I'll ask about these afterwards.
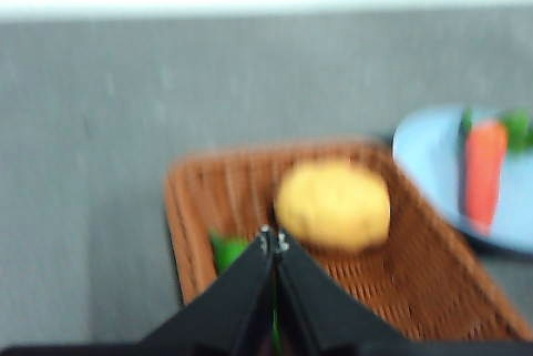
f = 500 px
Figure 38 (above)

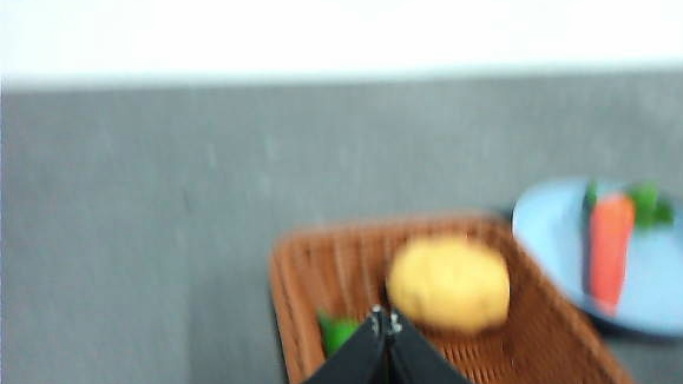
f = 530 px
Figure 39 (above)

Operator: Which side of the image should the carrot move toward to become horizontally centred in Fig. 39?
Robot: left
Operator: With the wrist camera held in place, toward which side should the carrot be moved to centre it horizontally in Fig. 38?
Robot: left
